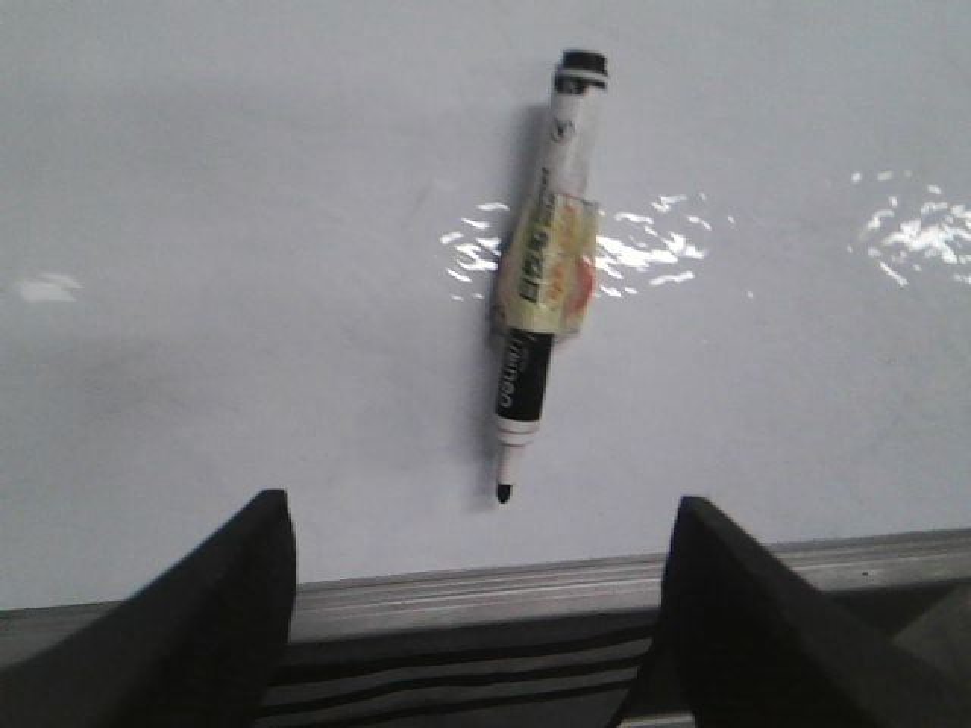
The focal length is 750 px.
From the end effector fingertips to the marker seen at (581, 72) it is 138 mm.
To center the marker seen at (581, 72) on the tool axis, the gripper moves 28 mm right and 67 mm up.
